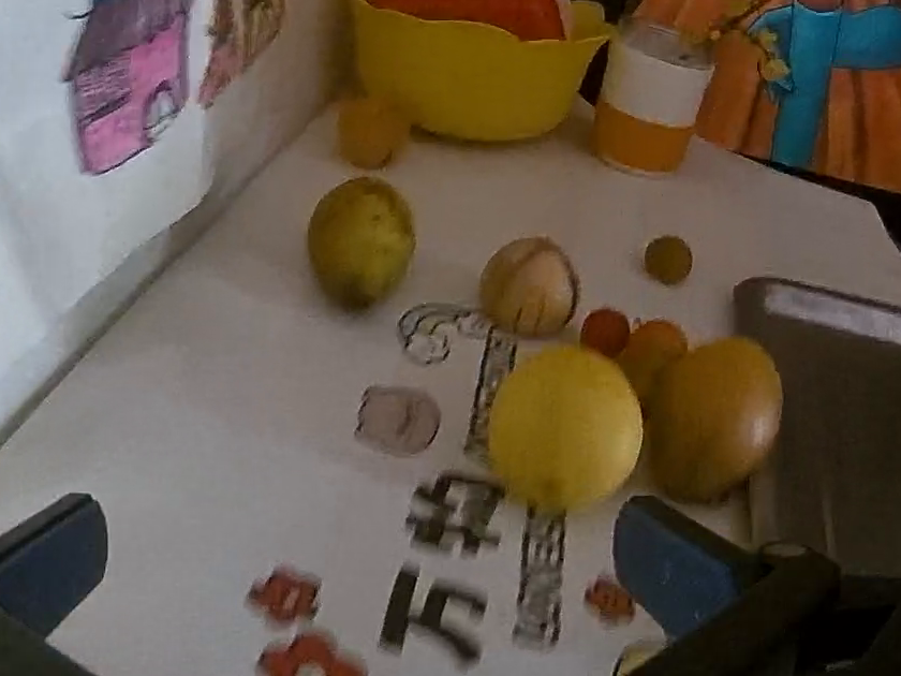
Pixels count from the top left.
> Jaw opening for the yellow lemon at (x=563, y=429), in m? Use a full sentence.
From the image, the width of the yellow lemon at (x=563, y=429) is estimated at 0.059 meters.
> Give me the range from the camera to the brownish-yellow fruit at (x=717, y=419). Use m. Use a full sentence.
The brownish-yellow fruit at (x=717, y=419) has a depth from the camera of 0.277 meters.
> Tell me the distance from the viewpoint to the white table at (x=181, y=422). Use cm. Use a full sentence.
Seen from the camera, the white table at (x=181, y=422) lies at a depth of 29.8 centimeters.
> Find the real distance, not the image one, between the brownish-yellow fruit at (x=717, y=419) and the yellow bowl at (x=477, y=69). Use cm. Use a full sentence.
The brownish-yellow fruit at (x=717, y=419) and the yellow bowl at (x=477, y=69) sit about 30.9 centimeters from each other.
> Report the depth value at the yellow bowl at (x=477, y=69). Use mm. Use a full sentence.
The yellow bowl at (x=477, y=69) sits 507 millimeters from the camera.
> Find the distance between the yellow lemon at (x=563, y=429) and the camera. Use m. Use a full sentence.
Relative to the camera, the yellow lemon at (x=563, y=429) sits at a depth of 0.263 meters.
